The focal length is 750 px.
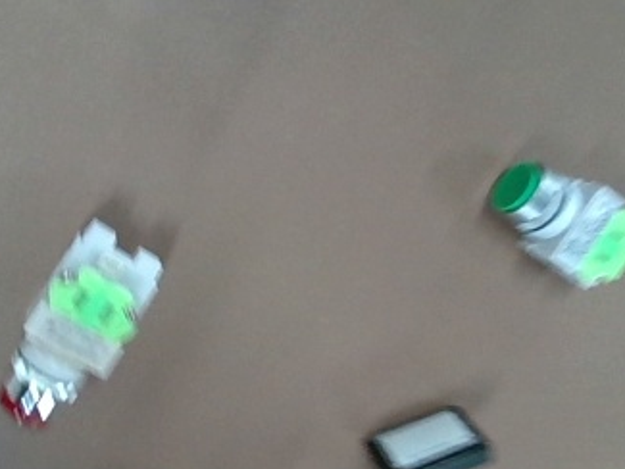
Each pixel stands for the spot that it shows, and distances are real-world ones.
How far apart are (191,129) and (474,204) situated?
0.133 metres

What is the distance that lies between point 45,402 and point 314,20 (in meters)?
0.189

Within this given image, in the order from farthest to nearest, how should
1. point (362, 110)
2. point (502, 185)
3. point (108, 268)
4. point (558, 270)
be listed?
1. point (558, 270)
2. point (502, 185)
3. point (362, 110)
4. point (108, 268)

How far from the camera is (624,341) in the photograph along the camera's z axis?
0.389 meters

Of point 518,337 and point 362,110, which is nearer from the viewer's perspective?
point 362,110

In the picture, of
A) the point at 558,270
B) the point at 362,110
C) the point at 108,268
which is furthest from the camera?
the point at 558,270

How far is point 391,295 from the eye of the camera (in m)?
0.346

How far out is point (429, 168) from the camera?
0.339 m

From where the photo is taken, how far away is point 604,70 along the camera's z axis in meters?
0.354

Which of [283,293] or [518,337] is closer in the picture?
[283,293]

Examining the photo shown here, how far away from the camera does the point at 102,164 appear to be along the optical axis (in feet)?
0.974

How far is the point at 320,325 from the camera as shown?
339mm

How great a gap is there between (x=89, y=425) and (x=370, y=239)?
0.490 feet

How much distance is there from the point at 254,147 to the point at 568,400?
209 mm

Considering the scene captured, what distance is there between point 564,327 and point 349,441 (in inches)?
4.74

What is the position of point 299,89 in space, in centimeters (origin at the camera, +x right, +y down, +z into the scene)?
(-0.6, -6.0, 31.5)

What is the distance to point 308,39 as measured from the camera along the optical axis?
0.311 m

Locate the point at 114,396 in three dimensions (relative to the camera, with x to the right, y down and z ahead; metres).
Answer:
(-0.087, 0.071, 0.317)

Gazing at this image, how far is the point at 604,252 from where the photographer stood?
1.122 ft

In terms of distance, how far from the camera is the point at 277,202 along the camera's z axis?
32.2 cm

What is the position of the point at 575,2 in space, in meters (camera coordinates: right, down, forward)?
(0.114, -0.100, 0.343)

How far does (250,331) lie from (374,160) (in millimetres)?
92

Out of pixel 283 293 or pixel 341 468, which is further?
pixel 341 468
